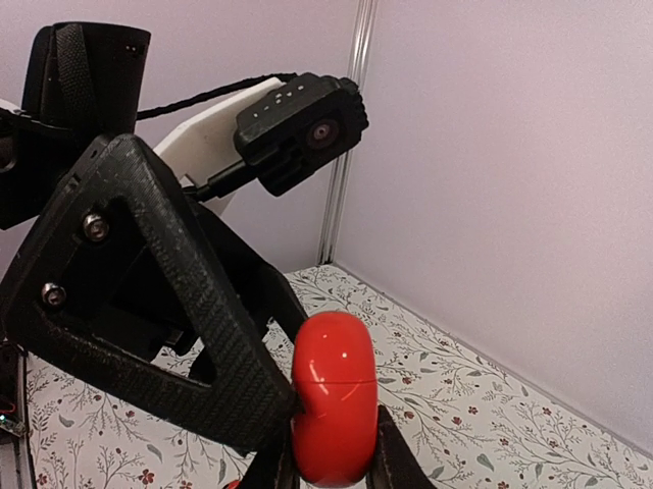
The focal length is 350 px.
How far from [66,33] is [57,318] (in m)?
0.125

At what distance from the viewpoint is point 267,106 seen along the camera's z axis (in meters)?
0.126

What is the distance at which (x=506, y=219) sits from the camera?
0.562m

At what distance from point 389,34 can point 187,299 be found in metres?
0.809

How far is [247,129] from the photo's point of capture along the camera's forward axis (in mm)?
124

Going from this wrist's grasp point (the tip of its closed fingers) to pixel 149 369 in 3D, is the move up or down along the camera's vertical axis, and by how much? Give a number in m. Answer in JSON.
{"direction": "up", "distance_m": 0.026}

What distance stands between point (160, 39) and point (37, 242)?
0.586 meters

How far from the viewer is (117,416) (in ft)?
1.145

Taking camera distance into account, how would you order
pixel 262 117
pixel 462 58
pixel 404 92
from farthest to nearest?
pixel 404 92
pixel 462 58
pixel 262 117

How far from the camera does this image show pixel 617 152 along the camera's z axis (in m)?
0.395

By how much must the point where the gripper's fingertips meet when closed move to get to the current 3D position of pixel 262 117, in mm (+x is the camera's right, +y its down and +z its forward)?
(-26, -100, 31)

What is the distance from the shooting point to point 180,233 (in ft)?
0.229

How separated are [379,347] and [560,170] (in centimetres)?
43.6

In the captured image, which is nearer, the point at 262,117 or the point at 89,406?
the point at 262,117

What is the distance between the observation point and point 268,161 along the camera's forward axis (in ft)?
0.427

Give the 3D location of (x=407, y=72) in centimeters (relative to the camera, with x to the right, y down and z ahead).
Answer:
(17.2, -36.6, 67.5)

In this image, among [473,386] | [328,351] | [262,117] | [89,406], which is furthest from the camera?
[473,386]

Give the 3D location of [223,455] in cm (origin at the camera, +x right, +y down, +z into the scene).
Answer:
(-12.0, 24.8, 34.0)

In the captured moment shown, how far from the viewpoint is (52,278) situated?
69 millimetres

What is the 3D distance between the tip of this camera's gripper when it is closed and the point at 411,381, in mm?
471

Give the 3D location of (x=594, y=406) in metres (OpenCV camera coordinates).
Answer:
(0.470, 0.290, 0.440)

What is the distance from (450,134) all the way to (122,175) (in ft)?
2.139

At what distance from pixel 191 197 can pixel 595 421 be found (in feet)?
2.233

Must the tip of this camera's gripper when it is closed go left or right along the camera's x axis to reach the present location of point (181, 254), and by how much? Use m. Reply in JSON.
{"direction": "left", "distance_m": 0.032}

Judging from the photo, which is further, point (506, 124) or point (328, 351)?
point (506, 124)

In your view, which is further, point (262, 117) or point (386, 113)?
point (386, 113)

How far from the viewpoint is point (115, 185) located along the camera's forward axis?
2.83 inches
